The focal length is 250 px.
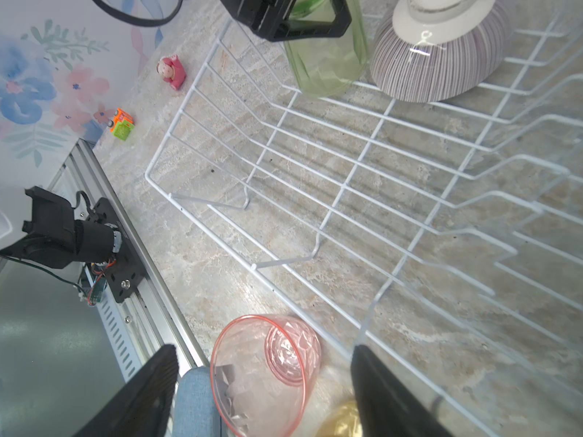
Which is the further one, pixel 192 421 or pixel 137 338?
pixel 137 338

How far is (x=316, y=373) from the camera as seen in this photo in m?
0.249

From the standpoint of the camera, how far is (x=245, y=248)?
313 millimetres

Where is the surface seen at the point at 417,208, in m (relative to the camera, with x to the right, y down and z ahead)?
(0.120, -0.009, 0.255)

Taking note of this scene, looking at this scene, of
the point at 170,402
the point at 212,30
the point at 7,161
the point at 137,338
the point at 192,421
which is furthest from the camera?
the point at 7,161

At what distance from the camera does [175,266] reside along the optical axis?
1.142ft

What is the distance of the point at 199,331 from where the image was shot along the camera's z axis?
0.311 m

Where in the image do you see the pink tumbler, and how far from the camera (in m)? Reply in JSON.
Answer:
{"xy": [265, 371], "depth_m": 0.272}

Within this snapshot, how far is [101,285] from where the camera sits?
38.8cm

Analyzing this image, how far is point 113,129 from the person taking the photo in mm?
438

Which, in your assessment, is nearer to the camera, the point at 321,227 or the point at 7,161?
the point at 321,227

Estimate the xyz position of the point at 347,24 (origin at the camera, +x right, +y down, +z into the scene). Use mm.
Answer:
(48, -161, 224)

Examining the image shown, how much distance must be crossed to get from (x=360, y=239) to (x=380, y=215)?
1.24 inches

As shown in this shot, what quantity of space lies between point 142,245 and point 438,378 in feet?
1.364

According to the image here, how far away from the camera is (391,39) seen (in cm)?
23.0

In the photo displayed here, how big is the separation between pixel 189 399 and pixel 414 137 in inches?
14.13

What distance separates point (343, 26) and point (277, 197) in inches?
6.83

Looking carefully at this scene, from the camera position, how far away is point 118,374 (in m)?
0.341
